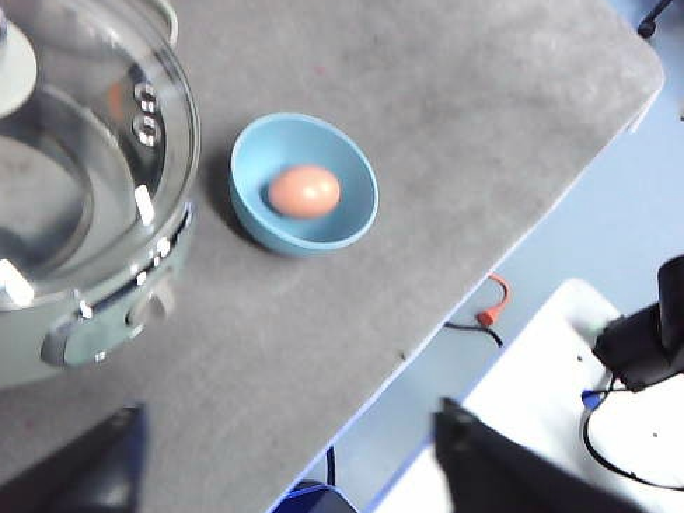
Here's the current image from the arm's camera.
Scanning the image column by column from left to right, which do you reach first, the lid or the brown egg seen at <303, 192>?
The lid

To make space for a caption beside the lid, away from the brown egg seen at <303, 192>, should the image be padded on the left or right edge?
Left

